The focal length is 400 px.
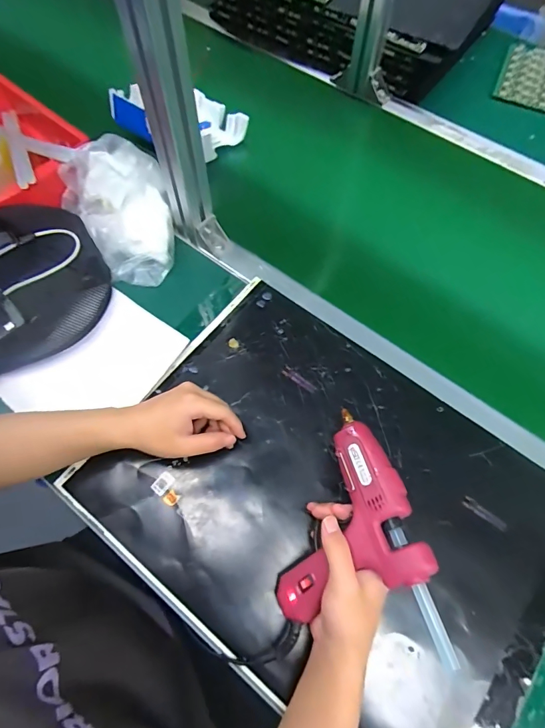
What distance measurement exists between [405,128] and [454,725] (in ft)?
2.74

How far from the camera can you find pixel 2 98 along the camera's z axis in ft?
2.19

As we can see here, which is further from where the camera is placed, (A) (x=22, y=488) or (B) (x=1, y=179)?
(A) (x=22, y=488)

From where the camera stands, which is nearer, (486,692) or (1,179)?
(486,692)

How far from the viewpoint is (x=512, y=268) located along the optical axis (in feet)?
2.57

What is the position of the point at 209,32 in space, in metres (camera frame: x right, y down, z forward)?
(-0.133, -0.701, 0.858)

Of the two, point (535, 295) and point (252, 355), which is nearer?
point (252, 355)

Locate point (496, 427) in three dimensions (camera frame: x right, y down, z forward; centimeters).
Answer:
(26.7, 7.6, 48.3)

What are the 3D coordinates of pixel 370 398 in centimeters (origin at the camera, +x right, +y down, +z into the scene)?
(12.1, 4.3, 49.8)

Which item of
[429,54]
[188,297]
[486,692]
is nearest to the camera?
[486,692]

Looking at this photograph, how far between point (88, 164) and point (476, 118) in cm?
69.2

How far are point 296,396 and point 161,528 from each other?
0.698 ft

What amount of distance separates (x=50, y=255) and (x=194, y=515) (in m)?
0.40

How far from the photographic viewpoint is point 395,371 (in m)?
0.51

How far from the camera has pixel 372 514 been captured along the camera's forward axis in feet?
1.16

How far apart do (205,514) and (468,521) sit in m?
0.29

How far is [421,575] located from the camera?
32.2cm

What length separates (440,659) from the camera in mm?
392

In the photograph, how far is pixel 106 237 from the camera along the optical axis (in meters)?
0.56

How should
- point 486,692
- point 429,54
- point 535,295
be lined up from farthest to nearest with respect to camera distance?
point 535,295
point 429,54
point 486,692

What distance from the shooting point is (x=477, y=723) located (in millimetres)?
371

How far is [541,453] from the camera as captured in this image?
0.47 meters

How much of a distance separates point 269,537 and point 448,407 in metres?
0.26
